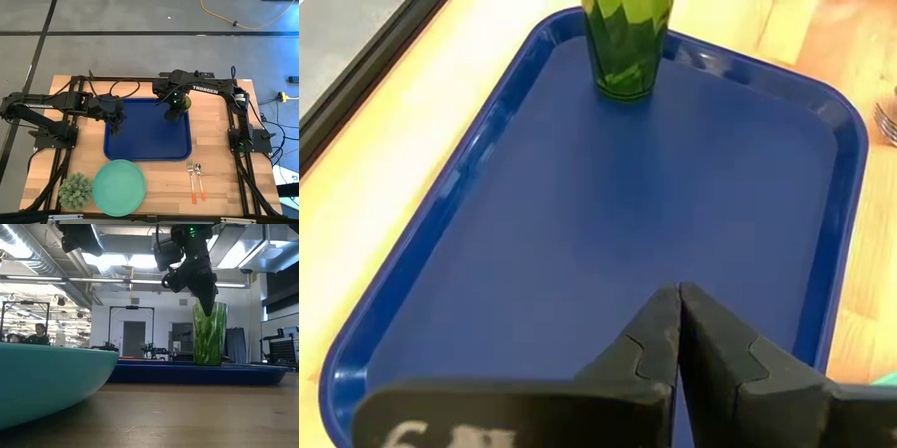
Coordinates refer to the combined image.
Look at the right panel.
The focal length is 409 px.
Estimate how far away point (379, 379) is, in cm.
30.7
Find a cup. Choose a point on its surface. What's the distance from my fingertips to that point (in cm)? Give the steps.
Where the fingertips would meet: pixel (675, 302), depth ≈ 11.0 cm
Cup: pixel (628, 48), depth ≈ 35.5 cm
Ahead = object depth − fingertip depth = 35.5 − 11.0 = 24.5 cm
Right of the fingertips ≈ -1.8 cm
Down from the fingertips ≈ -17.9 cm
Total distance = √(ahead² + right² + down²) = √(24.5² + (-1.8)² + (-17.9)²) = 30.4 cm
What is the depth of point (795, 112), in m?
0.429
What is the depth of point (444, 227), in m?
0.352
